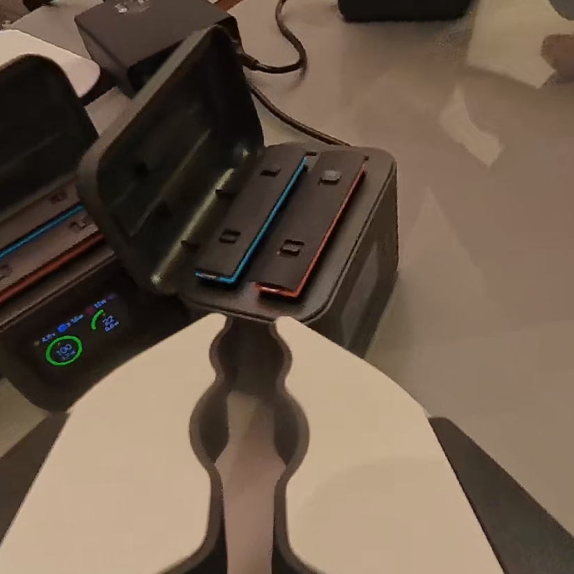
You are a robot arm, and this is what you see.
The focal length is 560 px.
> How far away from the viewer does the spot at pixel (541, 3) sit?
about 33.0 cm
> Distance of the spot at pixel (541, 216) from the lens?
about 22.6 cm
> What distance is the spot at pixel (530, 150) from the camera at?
about 25.3 cm
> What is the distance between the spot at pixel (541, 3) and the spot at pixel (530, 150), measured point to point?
about 12.3 cm
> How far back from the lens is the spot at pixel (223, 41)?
about 18.2 cm
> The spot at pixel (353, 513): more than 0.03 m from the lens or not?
yes
